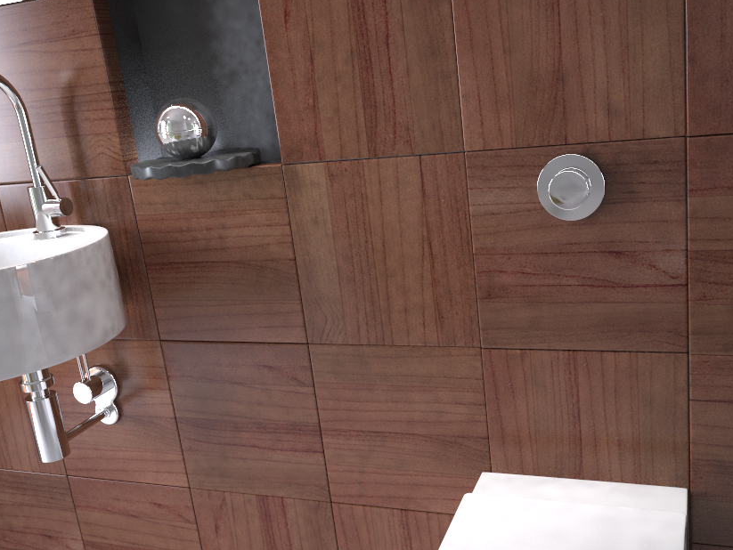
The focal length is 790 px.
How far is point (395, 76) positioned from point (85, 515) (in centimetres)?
119

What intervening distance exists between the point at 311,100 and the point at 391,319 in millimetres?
381

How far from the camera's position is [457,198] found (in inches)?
48.2

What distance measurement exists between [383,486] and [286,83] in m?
0.72

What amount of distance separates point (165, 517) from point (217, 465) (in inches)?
8.1

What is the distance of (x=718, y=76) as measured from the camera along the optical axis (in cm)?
103

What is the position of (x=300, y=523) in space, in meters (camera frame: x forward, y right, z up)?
(1.52, -0.13, -0.48)

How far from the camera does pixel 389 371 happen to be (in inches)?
53.3

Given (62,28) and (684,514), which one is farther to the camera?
(62,28)

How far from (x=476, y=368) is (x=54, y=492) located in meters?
1.04

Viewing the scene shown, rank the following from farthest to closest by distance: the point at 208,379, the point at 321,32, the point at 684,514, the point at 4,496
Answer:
the point at 4,496 > the point at 208,379 > the point at 321,32 > the point at 684,514

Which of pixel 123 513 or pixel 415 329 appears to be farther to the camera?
pixel 123 513

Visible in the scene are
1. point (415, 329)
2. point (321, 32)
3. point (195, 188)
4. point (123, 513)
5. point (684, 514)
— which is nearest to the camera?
point (684, 514)

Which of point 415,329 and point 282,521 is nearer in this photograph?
point 415,329

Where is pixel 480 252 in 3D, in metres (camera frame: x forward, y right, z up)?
(1.23, 0.18, 0.04)

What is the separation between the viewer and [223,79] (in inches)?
57.1

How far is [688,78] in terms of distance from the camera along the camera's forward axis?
1.04 meters

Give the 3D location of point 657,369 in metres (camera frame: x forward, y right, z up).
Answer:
(1.17, 0.44, -0.14)

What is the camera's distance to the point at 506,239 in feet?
3.96

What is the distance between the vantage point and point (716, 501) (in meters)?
1.19

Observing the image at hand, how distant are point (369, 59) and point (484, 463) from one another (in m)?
0.69

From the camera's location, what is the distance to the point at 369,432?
4.60 ft

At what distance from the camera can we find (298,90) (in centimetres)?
127
